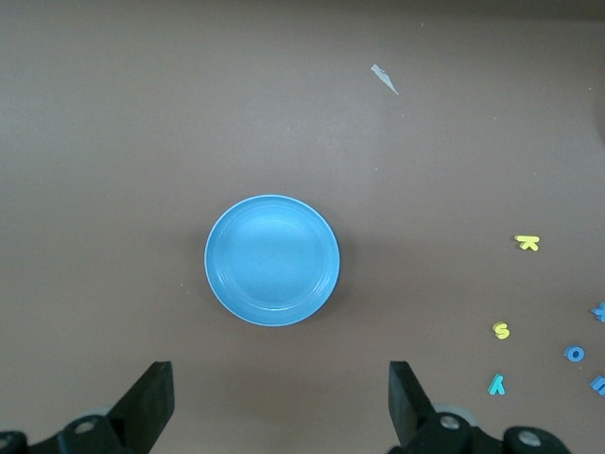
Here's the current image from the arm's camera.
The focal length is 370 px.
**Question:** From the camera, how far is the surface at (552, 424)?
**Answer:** 595 mm

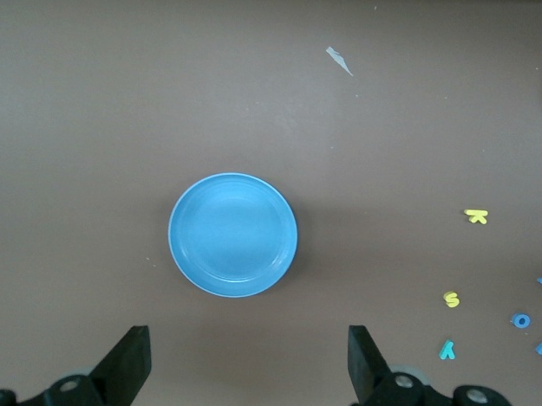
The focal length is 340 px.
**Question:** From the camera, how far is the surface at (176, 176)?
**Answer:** 527 mm

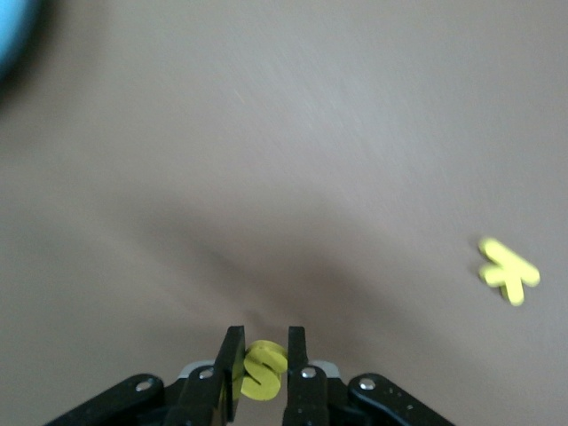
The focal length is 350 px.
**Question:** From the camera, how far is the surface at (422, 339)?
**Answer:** 197 mm

